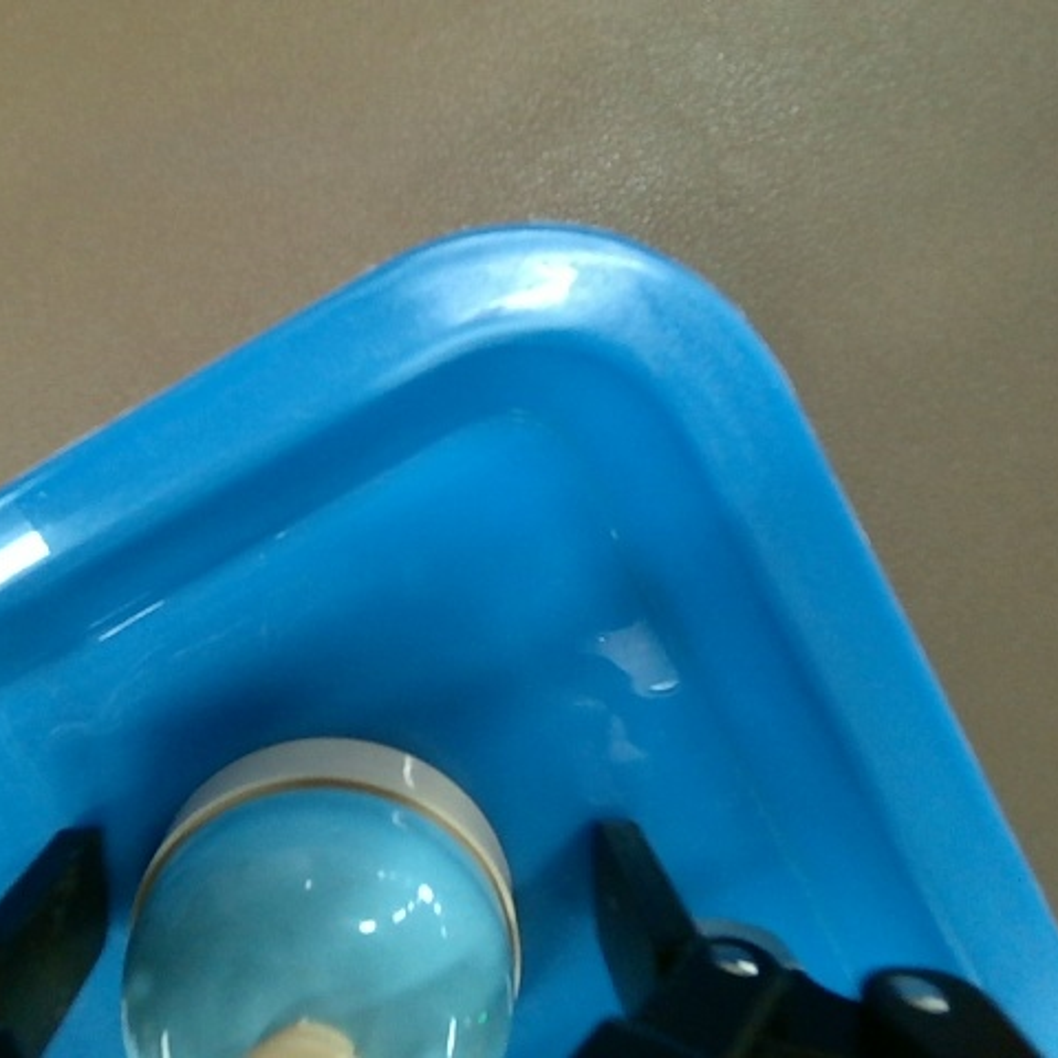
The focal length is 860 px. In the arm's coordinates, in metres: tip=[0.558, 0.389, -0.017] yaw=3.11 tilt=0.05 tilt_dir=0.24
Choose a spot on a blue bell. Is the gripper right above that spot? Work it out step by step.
Blue bell: at (325, 940)
Going straight down, the gripper lands at: (349, 843)
Offset right in the image ≈ 0.002 m
Offset up in the image ≈ 0.011 m (measured parallel to the ground, though from here the point appears below the landing spot)
Image right, in the arm's axes = (cos(yaw), sin(yaw)) = (cos(3.11), sin(3.11)) = (-1.000, 0.032)
Image up, in the arm's axes = (-sin(yaw), cos(yaw)) = (-0.032, -1.000)
Move = offset right × image right + offset up × image up = 0.002 × (-1.000, 0.032) + 0.011 × (-0.032, -1.000) = (-0.002, -0.011) m
Target = tip + move = (0.558, 0.389) + (-0.002, -0.011) = (0.556, 0.378) m
Length of the move = √((-0.002)² + (-0.011)²) = 0.011 m
Lined up (within 0.02 m)? 0.011 < 0.02, so yes
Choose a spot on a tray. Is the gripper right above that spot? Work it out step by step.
Tray: at (622, 378)
Going straight down, the gripper lands at: (349, 843)
Offset right in the image ≈ 0.042 m
Offset up in the image ≈ 0.085 m
Image right, in the arm's axes = (cos(yaw), sin(yaw)) = (cos(3.11), sin(3.11)) = (-1.000, 0.032)
Image up, in the arm's axes = (-sin(yaw), cos(yaw)) = (-0.032, -1.000)
Move = offset right × image right + offset up × image up = 0.042 × (-1.000, 0.032) + 0.085 × (-0.032, -1.000) = (-0.045, -0.084) m
Target = tip + move = (0.558, 0.389) + (-0.045, -0.084) = (0.513, 0.305) m
Length of the move = √((-0.045)² + (-0.084)²) = 0.095 m
Lined up (within 0.02 m)? 0.095 ≥ 0.02, so no
